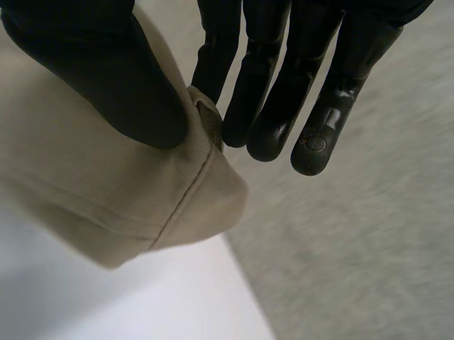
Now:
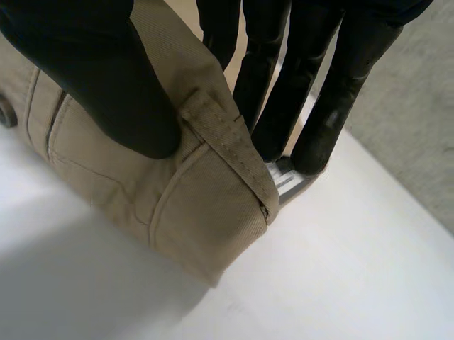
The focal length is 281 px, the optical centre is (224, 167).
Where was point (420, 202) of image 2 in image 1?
[262, 311]
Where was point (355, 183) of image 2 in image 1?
[201, 289]
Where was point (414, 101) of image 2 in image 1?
[273, 226]
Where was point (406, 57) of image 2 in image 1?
[274, 190]
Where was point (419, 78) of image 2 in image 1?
[279, 210]
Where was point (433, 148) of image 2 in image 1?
[279, 268]
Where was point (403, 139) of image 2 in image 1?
[260, 253]
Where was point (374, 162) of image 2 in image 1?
[234, 267]
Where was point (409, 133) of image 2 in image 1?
[265, 250]
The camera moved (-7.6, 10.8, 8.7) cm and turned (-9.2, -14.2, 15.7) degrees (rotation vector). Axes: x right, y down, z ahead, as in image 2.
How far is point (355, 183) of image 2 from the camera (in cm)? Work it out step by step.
Match in image 1: (201, 289)
Lens distortion: small
With the camera's turn undone = (201, 289) rotated by (9.2, 14.2, -15.7) degrees = (297, 233)
Disparity in x = 297 - 355 = -58 px
Pixels from centre = 297 - 224 = 73 px
Depth = (focal length × move right - pixels from centre × move ahead) / disparity = (281 × (-7.6) - 73 × 8.7) / (-58) = (-2135.6 - 635.1) / (-58) = -2770.7 / (-58) = 47.8 cm
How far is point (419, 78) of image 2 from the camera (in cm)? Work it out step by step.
Match in image 1: (279, 210)
Lens distortion: small
With the camera's turn undone = (279, 210) rotated by (9.2, 14.2, -15.7) degrees = (360, 139)
Disparity in y = 139 - 78 = 61 px
Pixels from centre = 139 - 167 = -28 px
Depth = (focal length × move down - pixels from centre × move ahead) / disparity = (281 × 10.8 - (-28) × 8.7) / 61 = (3034.8 - (-243.6)) / 61 = 3278.4 / 61 = 53.7 cm
